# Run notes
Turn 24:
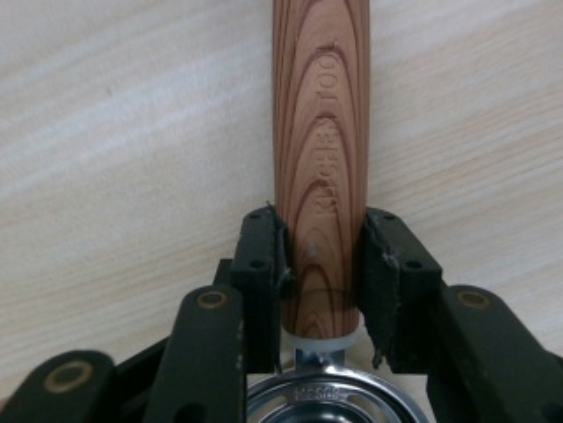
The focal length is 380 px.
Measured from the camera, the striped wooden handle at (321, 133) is 3.6 inches away.
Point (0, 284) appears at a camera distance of 5.5 inches.
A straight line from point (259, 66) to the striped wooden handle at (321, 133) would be 2.1 inches long.
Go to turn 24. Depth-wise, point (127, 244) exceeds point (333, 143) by 1.8 inches.
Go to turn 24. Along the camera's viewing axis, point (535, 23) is 5.0 inches out.
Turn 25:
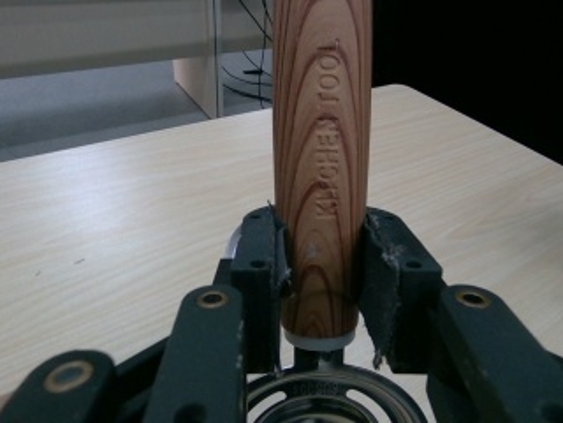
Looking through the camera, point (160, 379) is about 2.1 inches away.
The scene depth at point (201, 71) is 88.5 inches.
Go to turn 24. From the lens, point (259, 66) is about 5.2 inches away.
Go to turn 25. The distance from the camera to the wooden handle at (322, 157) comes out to 3.7 inches.
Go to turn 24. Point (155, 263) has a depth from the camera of 5.5 inches.
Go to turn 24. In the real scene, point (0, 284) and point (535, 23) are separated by 8.2 inches, point to point.
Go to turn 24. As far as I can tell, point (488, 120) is 5.2 inches from the camera.
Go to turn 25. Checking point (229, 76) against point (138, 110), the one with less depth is point (138, 110).
